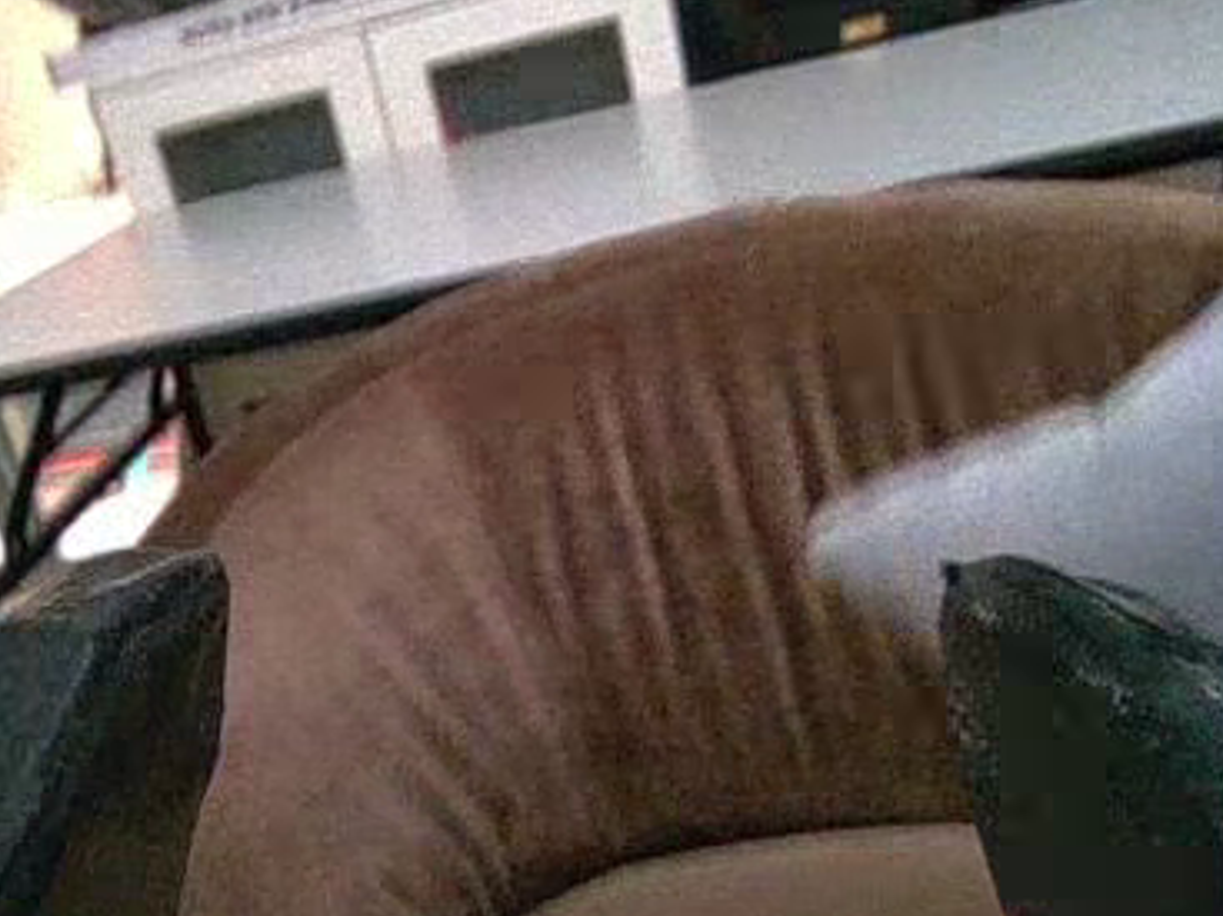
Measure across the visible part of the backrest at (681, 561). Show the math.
Actual size ≈ 37.4 cm
Edges: (554, 269), (798, 831)
Size in the image = √((798 − 554)² + (831 − 269)²) = 613 px
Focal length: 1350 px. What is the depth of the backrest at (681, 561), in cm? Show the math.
Depth = focal length × actual size / size in the image = 1350 × 37.4 / 613 = 82.4 cm
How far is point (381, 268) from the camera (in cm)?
102.9
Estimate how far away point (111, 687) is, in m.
0.076
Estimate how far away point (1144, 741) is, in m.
0.074
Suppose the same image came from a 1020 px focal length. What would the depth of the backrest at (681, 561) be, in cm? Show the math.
Depth = focal length × actual size / size in the image = 1020 × 37.4 / 613 = 62.2 cm
